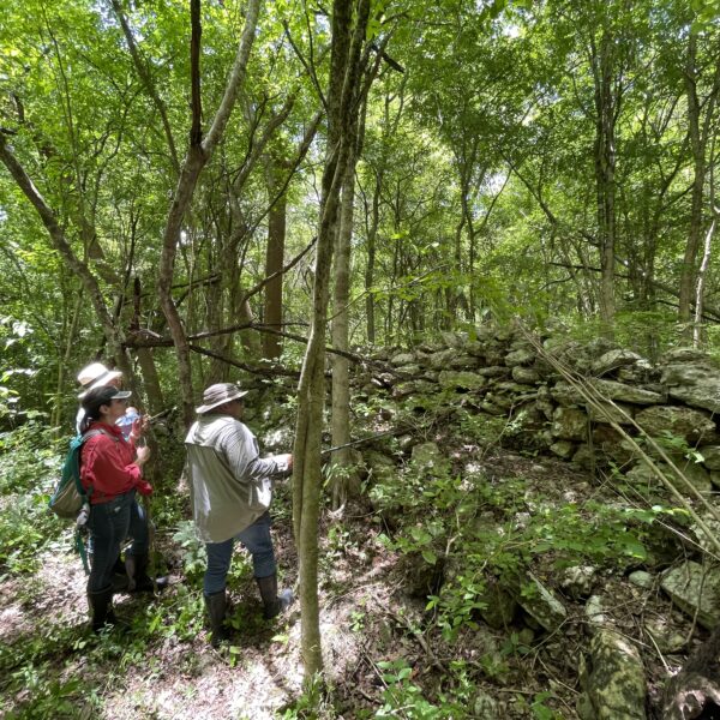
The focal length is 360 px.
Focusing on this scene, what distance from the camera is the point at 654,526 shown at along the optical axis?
272 cm

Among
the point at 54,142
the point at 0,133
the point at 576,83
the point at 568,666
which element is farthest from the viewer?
the point at 576,83

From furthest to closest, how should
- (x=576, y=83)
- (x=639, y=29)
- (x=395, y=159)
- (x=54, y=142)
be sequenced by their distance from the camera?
(x=395, y=159) → (x=576, y=83) → (x=639, y=29) → (x=54, y=142)

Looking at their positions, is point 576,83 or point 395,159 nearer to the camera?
point 576,83

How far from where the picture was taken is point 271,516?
13.8ft

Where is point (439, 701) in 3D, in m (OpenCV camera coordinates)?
(0.51, 2.17, 2.27)

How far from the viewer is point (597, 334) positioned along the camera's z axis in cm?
459

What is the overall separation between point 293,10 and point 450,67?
3.41m

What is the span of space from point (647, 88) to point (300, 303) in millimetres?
11905

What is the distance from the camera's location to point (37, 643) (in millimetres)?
2902

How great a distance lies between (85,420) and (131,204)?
13.5ft

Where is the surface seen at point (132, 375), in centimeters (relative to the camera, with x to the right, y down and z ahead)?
(-241, 16, 377)

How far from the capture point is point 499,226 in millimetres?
12180

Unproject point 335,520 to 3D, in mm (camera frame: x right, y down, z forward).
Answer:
(-268, 1747, 3883)

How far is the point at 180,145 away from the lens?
17.3ft

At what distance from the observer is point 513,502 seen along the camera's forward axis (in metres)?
3.10

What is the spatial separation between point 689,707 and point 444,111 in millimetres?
8737

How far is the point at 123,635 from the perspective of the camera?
10.0ft

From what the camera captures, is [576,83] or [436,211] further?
[436,211]

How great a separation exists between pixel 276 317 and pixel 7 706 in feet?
20.0

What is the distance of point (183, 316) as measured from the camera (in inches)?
345

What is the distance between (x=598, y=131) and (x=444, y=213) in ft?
15.4

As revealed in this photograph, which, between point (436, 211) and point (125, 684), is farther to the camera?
point (436, 211)
